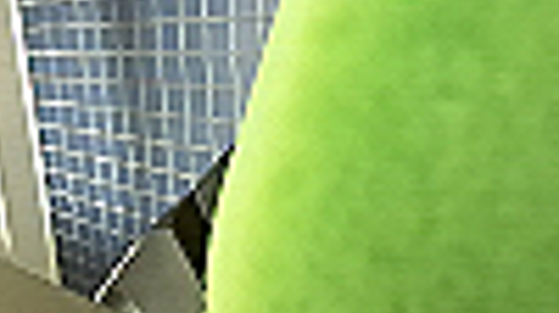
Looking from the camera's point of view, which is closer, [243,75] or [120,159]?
[243,75]

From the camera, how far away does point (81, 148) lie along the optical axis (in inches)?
39.70

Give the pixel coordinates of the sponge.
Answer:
[455,176]

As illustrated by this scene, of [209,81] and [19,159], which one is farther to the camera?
[19,159]

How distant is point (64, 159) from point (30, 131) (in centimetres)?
12.1

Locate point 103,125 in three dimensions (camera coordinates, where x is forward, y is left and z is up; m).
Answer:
(0.949, 0.352, 0.061)

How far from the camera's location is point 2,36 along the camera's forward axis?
3.310 ft

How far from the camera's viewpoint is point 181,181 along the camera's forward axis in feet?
2.84

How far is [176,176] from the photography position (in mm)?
869

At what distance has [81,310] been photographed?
0.24 metres

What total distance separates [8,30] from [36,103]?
0.17 metres

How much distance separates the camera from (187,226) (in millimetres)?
509

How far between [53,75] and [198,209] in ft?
2.20

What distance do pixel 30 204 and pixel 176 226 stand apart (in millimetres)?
779

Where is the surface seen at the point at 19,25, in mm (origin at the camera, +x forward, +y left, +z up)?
(1034, 574, 291)

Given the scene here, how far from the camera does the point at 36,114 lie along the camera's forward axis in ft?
3.53

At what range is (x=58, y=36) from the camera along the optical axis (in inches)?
37.90
